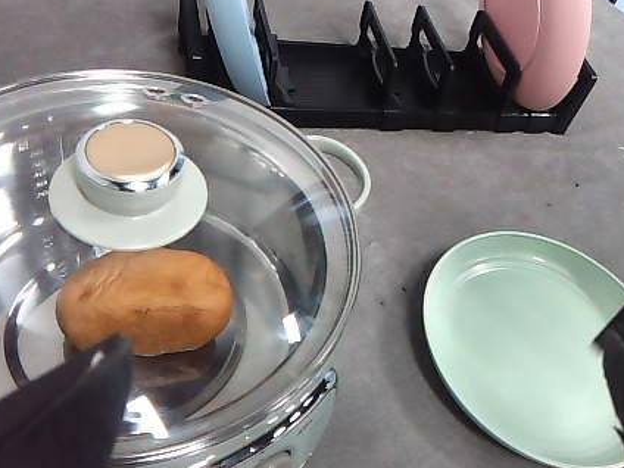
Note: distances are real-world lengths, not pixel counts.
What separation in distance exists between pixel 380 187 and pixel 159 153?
12.66 inches

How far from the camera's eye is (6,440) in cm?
8.2

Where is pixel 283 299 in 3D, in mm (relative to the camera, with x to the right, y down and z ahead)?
(-19, 44, 460)

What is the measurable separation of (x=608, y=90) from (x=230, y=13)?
0.511m

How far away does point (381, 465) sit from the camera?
0.445 meters

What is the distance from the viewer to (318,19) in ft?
2.534

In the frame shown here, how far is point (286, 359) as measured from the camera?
1.112 feet

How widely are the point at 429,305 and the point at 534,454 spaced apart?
12.7 centimetres

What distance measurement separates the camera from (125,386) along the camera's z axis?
4.27 inches

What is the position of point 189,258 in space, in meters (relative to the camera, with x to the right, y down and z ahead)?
(-0.071, 0.014, 0.401)

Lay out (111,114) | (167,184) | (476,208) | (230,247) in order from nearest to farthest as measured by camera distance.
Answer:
(167,184)
(111,114)
(230,247)
(476,208)

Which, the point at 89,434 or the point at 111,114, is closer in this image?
the point at 89,434

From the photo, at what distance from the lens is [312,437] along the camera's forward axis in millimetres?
360

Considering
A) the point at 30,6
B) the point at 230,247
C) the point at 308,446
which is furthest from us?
the point at 30,6

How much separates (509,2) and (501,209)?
0.211 m

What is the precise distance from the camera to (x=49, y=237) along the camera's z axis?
1.448 ft

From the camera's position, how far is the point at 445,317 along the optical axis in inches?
20.53

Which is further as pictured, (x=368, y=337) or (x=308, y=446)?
(x=368, y=337)

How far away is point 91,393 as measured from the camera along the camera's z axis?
0.098m

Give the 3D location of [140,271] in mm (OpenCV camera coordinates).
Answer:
(-94, 20, 385)

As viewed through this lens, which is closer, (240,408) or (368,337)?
(240,408)

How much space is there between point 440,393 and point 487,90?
372mm

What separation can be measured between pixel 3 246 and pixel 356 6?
537 mm
